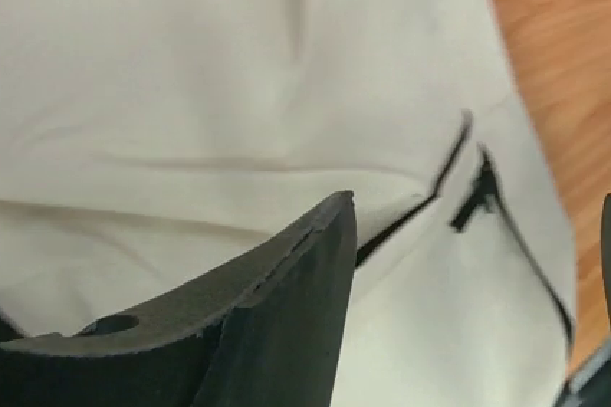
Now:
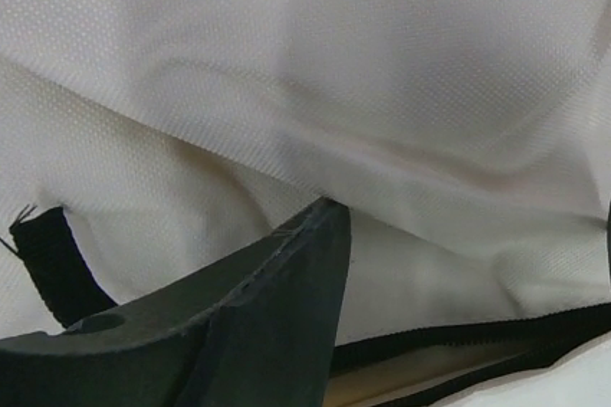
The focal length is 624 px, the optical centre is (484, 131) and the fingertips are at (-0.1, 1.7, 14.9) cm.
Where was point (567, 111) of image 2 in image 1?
[301, 107]
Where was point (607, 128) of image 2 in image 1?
[335, 113]
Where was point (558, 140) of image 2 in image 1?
[306, 127]
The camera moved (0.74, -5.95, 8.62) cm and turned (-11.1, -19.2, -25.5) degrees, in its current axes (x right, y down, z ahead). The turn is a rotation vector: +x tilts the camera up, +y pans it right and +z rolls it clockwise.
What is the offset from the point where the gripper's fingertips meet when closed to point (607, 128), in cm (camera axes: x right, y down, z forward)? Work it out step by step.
In image 1: (335, 113)
Lens distortion: small
Without the rotation = (335, 113) rotated by (11.1, 19.2, 25.5) degrees = (589, -23)
Disparity in y = -23 - 128 = -151 px
Pixels from centre = -23 - 131 = -154 px
Depth = (focal length · move down - pixels from centre · move ahead) / disparity = (624 · (-5.95) - (-154) · 8.62) / (-151) = (-3712.8 - (-1327.48)) / (-151) = -2385.32 / (-151) = 15.8 cm
Right of the camera = (x - centre x) · depth / focal length = (607 - 484) · 15.8 / 624 = 3.1 cm
Down from the camera = (y - centre y) · depth / focal length = (128 - 131) · 15.8 / 624 = -0.1 cm
Offset = (right, down, depth) - fingertips = (3.1, -0.1, 15.8) - (-0.1, 1.7, 14.9) = (3.2, -1.8, 0.9) cm
Between the fingers? no
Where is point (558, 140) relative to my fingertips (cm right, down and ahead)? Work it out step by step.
In image 1: (306, 127)
Lens distortion: small
Without the rotation = (306, 127) rotated by (11.1, 19.2, 25.5) degrees = (557, -21)
Disparity in y = -21 - 140 = -161 px
Pixels from centre = -21 - 131 = -152 px
Depth = (focal length · move down - pixels from centre · move ahead) / disparity = (624 · (-5.95) - (-152) · 8.62) / (-161) = (-3712.8 - (-1310.24)) / (-161) = -2402.56 / (-161) = 14.9 cm
Right of the camera = (x - centre x) · depth / focal length = (558 - 484) · 14.9 / 624 = 1.8 cm
Down from the camera = (y - centre y) · depth / focal length = (140 - 131) · 14.9 / 624 = 0.2 cm
Offset = (right, down, depth) - fingertips = (1.8, 0.2, 14.9) - (-0.1, 1.7, 14.9) = (1.9, -1.5, 0.0) cm
Between the fingers? maybe
